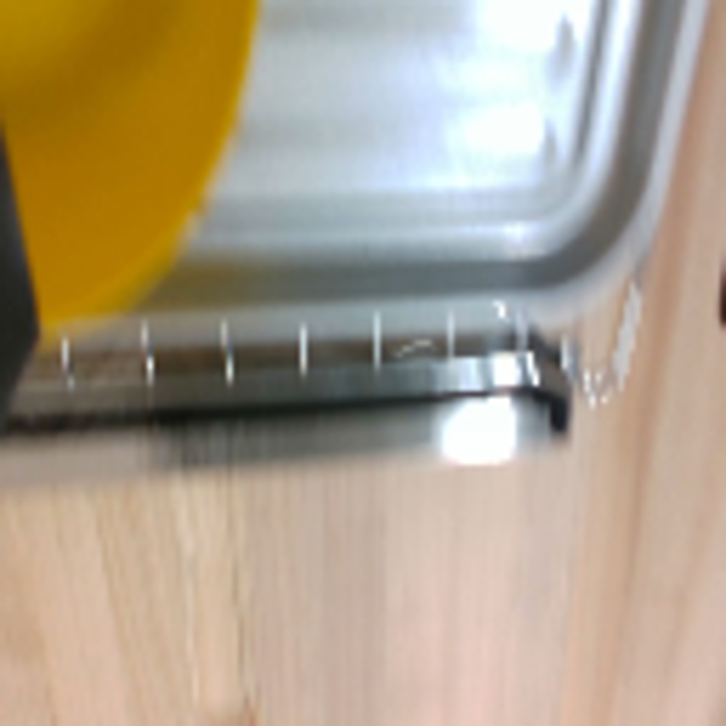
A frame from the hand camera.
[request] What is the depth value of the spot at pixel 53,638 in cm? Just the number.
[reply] 33.0
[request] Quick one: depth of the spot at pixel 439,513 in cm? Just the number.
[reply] 33.0
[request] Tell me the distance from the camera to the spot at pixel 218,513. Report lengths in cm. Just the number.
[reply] 31.7
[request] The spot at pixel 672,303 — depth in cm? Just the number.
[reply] 30.0
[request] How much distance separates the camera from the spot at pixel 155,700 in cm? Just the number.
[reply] 35.6
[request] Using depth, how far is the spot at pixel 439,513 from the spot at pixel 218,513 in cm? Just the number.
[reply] 10.2
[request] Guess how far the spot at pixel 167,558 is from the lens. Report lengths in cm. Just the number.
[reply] 32.3
